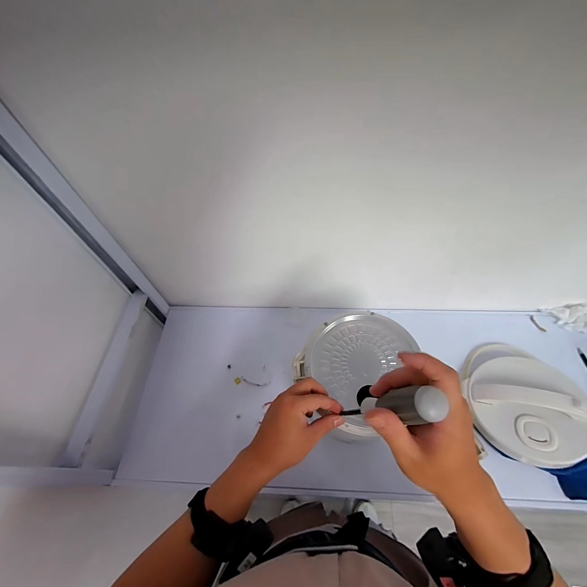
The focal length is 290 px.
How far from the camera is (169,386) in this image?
0.66 m

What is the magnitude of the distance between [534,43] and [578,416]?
616 mm

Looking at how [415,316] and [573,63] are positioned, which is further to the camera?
[415,316]

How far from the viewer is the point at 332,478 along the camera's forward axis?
1.871 feet

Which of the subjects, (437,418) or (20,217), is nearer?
(437,418)

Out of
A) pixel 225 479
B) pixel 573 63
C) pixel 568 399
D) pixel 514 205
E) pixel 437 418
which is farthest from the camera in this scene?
pixel 514 205

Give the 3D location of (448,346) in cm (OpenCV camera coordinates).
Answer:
(41.3, 14.2, 74.3)

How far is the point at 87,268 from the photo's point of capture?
1.848 ft

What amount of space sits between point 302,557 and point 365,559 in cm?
7.2

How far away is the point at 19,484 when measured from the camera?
0.41m

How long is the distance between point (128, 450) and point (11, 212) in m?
0.48

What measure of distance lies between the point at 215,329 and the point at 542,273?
776mm

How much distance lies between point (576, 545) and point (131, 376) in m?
2.03

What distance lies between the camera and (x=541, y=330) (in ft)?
2.24

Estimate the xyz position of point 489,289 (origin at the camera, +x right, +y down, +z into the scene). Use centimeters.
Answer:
(48.2, -0.9, 68.6)

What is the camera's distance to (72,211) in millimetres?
499

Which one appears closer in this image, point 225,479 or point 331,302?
point 225,479

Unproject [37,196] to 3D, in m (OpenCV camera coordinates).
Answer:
(-0.392, -0.148, 0.455)

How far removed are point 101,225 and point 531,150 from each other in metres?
0.79

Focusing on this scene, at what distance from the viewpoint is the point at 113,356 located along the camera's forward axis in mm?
605

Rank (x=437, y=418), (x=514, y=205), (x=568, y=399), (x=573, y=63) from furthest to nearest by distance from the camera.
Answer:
1. (x=514, y=205)
2. (x=568, y=399)
3. (x=573, y=63)
4. (x=437, y=418)

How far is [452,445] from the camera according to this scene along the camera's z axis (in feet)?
0.75

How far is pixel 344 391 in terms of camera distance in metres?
0.43
